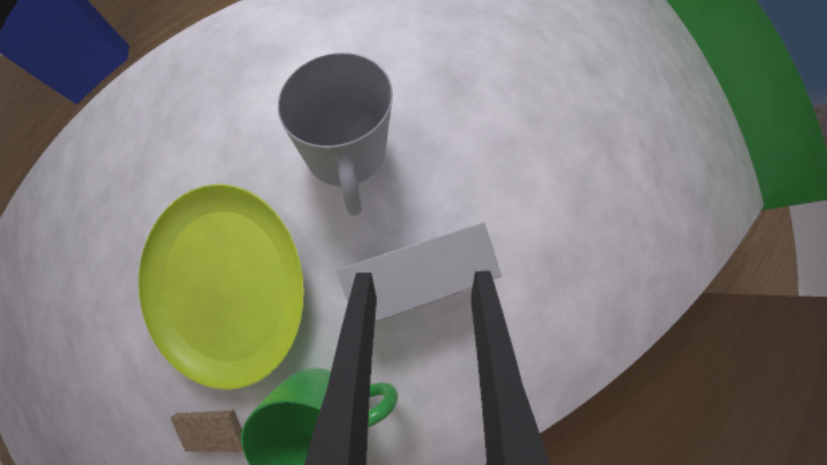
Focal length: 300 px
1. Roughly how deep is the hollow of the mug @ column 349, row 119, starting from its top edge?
7.3 cm
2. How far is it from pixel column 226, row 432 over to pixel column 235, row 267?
14.8 cm
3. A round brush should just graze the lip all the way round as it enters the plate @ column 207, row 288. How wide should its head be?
16.2 cm
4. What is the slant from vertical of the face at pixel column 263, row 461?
1 degree
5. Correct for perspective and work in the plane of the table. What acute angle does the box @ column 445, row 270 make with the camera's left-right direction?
18 degrees
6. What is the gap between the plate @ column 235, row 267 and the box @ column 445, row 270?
2.8 cm
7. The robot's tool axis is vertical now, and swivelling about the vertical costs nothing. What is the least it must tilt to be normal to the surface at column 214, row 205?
30 degrees
